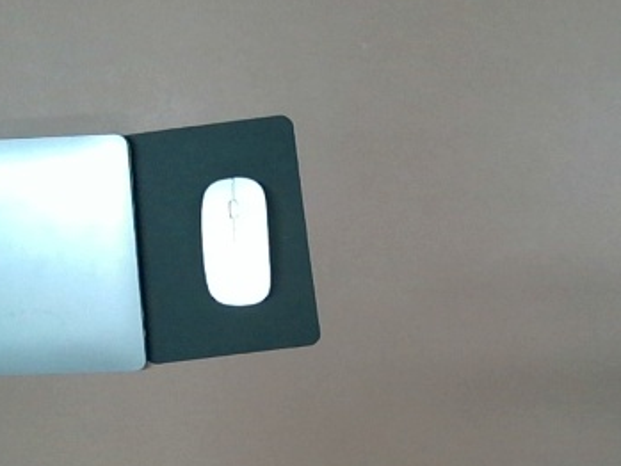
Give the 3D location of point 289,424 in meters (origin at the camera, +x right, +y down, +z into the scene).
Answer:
(-0.020, 0.180, 0.636)

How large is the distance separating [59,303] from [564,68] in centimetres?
49.7

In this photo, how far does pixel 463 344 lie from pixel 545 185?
0.161m

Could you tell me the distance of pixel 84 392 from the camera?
64.4 cm

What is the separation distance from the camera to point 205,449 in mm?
641

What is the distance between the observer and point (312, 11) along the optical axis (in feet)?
2.042

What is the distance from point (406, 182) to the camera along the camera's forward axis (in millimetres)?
623

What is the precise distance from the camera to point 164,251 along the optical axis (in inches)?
24.90

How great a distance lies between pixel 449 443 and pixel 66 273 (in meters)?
0.385

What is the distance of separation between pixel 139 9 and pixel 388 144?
0.802ft

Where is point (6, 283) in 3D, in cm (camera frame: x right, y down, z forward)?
(-27.3, 4.7, 63.5)

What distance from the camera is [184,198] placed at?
0.630 metres

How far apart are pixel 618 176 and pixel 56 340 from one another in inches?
20.91

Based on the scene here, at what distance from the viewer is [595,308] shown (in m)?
0.618

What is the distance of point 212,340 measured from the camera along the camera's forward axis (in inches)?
25.01

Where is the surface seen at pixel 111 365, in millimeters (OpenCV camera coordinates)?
(-182, 122, 635)

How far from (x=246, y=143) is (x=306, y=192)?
2.70 inches

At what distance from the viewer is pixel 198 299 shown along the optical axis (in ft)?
2.079
